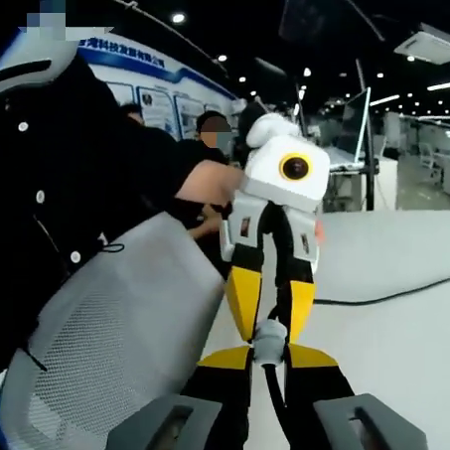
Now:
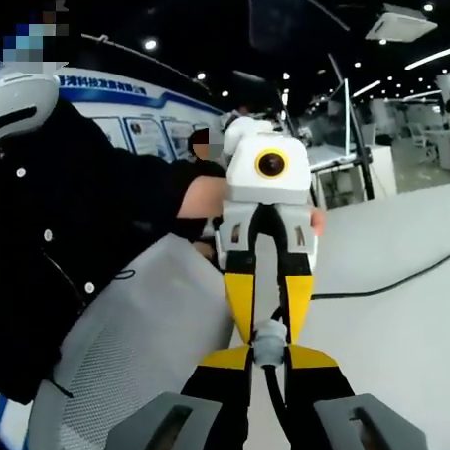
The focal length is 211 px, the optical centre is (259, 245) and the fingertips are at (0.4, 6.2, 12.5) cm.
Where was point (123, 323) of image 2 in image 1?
[106, 297]
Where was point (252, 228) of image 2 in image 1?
[261, 225]
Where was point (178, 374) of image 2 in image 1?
[156, 356]
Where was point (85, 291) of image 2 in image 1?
[71, 260]
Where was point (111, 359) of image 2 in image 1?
[89, 333]
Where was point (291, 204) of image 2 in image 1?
[299, 209]
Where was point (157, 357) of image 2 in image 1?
[136, 336]
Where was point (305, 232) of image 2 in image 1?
[310, 240]
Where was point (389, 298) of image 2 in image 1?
[380, 311]
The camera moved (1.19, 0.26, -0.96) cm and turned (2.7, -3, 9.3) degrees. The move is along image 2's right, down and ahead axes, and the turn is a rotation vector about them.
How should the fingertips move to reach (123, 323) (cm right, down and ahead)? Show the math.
Match in image 1: (106, 297)
Lens distortion: too large to triangulate
Estimated depth ≈ 22.9 cm
Right of the camera ≈ -18.5 cm
Down from the camera ≈ 10.6 cm
From the fingertips = (right, down, depth) - fingertips = (-18.5, 10.6, 22.9) - (0.4, 6.2, 12.5) = (-18.9, 4.4, 10.4) cm
Would the fingertips close on that exact spot? no
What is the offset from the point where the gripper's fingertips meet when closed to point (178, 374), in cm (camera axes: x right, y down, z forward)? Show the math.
Match in image 1: (156, 356)
Lens distortion: too large to triangulate
Estimated depth ≈ 23.6 cm
Right of the camera ≈ -11.2 cm
Down from the camera ≈ 17.8 cm
From the fingertips = (right, down, depth) - fingertips = (-11.2, 17.8, 23.6) - (0.4, 6.2, 12.5) = (-11.6, 11.6, 11.1) cm
Would the fingertips close on that exact spot? no
